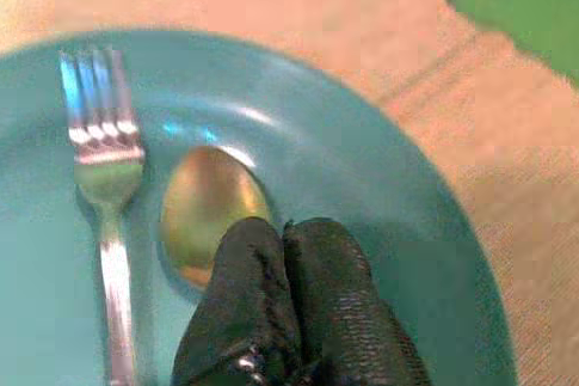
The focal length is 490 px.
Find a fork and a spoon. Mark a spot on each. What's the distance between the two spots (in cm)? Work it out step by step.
Fork: at (104, 132), depth: about 17.7 cm
Spoon: at (213, 191), depth: about 15.7 cm
Gap across the image: about 4.6 cm
Depth gap = 17.7 - 15.7 = 2.0 cm
Total distance = sqrt(gap across the image^2 + depth gap^2) = sqrt(4.6^2 + 2.0^2) = 5.0 cm
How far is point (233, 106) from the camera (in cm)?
18.0
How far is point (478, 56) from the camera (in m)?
0.234
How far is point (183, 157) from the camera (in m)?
0.179
